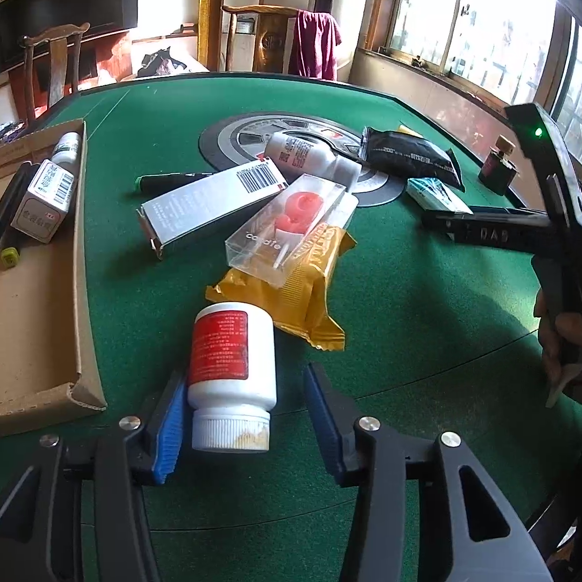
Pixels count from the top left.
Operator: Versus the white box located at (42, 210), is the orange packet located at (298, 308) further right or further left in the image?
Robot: right
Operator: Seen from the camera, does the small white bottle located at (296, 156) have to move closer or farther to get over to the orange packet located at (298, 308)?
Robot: closer
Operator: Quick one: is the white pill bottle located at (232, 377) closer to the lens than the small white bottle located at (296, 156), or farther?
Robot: closer
